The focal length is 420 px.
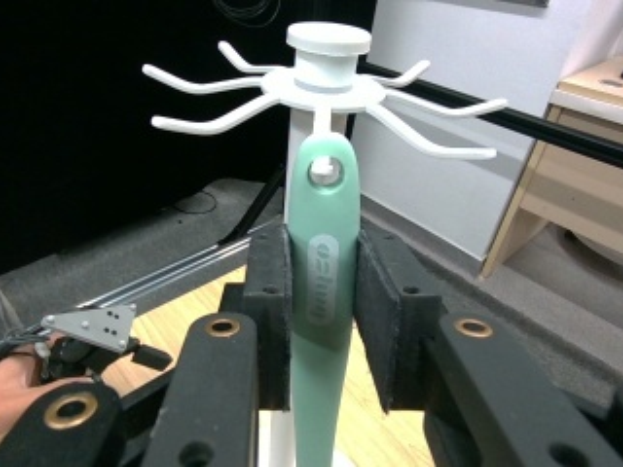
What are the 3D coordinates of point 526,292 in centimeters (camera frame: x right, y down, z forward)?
(78.4, 21.7, 159.3)

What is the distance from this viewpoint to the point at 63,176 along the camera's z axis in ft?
4.17

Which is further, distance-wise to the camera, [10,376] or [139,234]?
[139,234]

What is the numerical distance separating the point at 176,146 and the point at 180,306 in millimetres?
1055

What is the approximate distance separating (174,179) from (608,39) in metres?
1.49

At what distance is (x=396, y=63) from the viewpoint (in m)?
1.53

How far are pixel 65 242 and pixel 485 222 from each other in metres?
1.47

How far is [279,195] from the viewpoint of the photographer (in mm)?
1985

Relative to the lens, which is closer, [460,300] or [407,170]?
[460,300]

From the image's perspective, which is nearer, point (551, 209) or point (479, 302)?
point (551, 209)

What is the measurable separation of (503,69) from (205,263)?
1173mm

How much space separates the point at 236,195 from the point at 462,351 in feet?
6.43

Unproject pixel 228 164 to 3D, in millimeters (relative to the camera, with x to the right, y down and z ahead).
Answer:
(-348, -290, 1756)

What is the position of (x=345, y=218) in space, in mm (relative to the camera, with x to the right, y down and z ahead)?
(8, -3, 96)

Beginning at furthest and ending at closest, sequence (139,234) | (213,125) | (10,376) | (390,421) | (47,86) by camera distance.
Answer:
1. (139,234)
2. (47,86)
3. (390,421)
4. (10,376)
5. (213,125)

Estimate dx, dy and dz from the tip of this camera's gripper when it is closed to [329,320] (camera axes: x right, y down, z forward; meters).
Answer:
(0.003, 0.017, 0.001)

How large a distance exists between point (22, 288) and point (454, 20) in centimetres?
165.4

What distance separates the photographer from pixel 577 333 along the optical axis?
1.45 m

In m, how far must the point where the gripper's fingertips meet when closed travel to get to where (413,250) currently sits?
1.67

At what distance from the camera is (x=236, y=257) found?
1.63 m

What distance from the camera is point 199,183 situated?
170.0 centimetres

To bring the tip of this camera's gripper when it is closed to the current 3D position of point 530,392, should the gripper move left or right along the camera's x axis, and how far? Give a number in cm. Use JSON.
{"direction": "right", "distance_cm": 2.7}

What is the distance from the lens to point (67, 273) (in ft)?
4.76

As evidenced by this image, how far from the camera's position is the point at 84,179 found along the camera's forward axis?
4.373 ft

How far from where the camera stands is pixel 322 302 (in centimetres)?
10.9

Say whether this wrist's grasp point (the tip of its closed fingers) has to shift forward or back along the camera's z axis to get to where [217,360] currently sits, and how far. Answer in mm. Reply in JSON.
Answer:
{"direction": "back", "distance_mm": 52}

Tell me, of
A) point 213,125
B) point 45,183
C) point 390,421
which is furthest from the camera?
point 45,183
